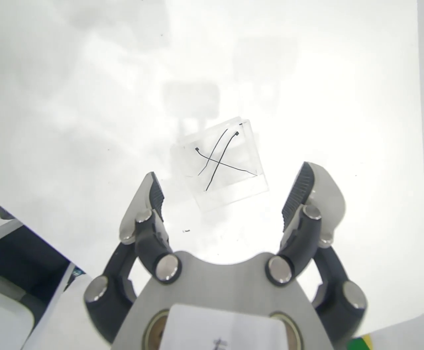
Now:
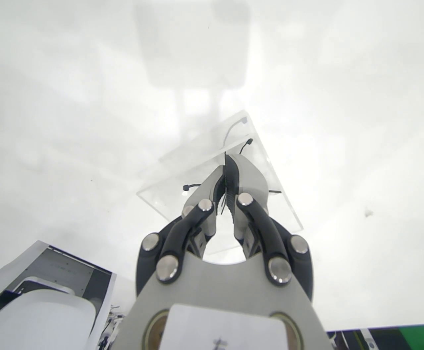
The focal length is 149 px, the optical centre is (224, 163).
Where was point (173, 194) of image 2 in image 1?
[172, 170]
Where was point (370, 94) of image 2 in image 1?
[295, 117]
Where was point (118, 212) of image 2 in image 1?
[118, 185]
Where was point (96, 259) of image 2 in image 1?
[67, 244]
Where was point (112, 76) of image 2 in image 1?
[159, 83]
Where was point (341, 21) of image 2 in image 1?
[279, 81]
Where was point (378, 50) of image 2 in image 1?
[296, 97]
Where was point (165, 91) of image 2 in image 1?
[188, 96]
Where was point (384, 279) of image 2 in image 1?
hidden
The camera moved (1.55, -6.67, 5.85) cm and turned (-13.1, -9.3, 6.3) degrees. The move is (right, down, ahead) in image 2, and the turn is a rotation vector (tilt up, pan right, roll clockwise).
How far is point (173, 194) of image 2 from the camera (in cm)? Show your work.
Match in image 1: (172, 170)
Lens distortion: small
Corrected for the turn = (172, 170) rotated by (13.1, 9.3, -6.3) degrees = (197, 140)
Parallax in y = 140 - 194 = -54 px
Pixels from centre = 140 - 163 = -23 px
Depth = (focal length * move down - pixels from centre * move ahead) / parallax = (149 * (-6.67) - (-23) * 5.85) / (-54) = (-993.83 - (-134.55)) / (-54) = -859.28 / (-54) = 15.9 cm
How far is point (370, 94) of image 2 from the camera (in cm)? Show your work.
Match in image 1: (295, 117)
Lens distortion: small
Corrected for the turn = (295, 117) rotated by (13.1, 9.3, -6.3) degrees = (330, 57)
Parallax in x = 330 - 370 = -40 px
Pixels from centre = 330 - 224 = 106 px
Depth = (focal length * move right - pixels from centre * move ahead) / parallax = (149 * 1.55 - 106 * 5.85) / (-40) = (230.95 - 620.1) / (-40) = -389.15 / (-40) = 9.7 cm
